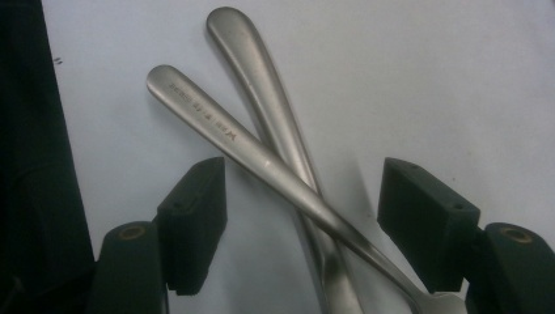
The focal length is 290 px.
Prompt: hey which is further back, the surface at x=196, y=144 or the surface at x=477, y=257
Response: It would be the surface at x=196, y=144.

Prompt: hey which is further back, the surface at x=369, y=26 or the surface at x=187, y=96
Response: It would be the surface at x=369, y=26.

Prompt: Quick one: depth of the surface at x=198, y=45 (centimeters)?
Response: Maybe 11.9 centimetres.

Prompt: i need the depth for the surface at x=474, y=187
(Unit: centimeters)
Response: Maybe 12.1 centimetres.

